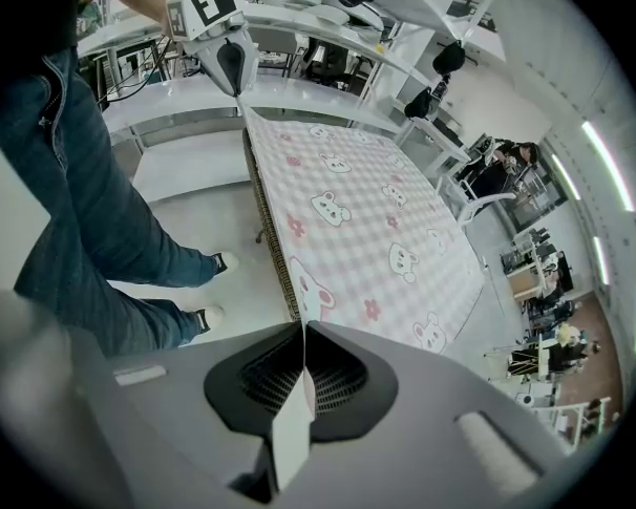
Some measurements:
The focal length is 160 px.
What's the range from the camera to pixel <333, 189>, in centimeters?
33.3 centimeters.

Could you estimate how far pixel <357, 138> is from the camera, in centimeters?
49.3 centimeters.

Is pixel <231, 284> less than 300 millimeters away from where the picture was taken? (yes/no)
No.

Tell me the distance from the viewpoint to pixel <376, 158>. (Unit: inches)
18.4 inches.

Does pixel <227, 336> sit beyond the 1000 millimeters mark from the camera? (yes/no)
No.

